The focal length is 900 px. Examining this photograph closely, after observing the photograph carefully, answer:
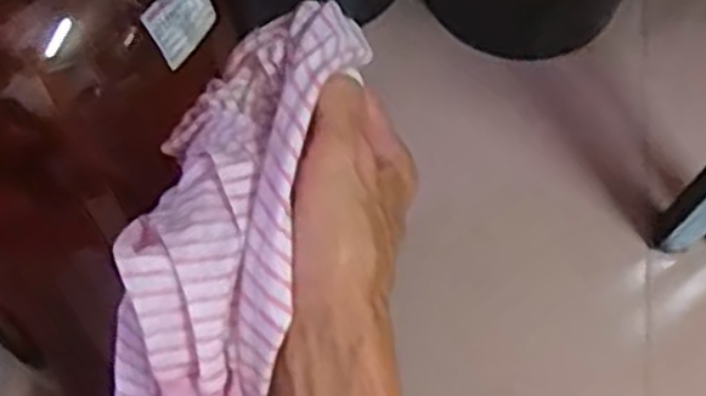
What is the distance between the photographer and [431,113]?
36.36 inches

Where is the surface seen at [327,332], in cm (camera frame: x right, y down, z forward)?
(-0.9, 4.9, 32.7)

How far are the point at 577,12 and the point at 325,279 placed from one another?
0.658m

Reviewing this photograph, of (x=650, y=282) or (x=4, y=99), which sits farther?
(x=650, y=282)

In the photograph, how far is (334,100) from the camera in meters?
0.348

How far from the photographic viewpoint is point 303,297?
330mm

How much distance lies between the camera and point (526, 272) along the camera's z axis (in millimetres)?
862

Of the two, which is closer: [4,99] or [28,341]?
[4,99]

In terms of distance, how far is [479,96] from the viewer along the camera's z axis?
0.926 meters

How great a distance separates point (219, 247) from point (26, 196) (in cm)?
19.1

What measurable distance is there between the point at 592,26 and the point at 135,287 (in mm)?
704

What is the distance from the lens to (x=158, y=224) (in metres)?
0.355

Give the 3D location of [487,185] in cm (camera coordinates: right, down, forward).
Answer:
(13.2, -1.2, 88.8)

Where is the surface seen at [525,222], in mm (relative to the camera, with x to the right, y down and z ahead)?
(167, 24, 876)

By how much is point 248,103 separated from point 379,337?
0.401ft

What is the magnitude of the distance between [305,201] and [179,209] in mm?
56

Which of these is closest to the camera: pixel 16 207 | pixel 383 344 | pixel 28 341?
pixel 383 344

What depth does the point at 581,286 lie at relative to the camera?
2.802ft

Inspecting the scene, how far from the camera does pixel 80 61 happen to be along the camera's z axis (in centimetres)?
39.5

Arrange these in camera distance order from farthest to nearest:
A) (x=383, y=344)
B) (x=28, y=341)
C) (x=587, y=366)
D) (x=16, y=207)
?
(x=587, y=366)
(x=28, y=341)
(x=16, y=207)
(x=383, y=344)

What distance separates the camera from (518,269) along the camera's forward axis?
0.863 meters

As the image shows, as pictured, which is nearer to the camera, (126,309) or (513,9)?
(126,309)

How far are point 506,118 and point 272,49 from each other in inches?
22.13
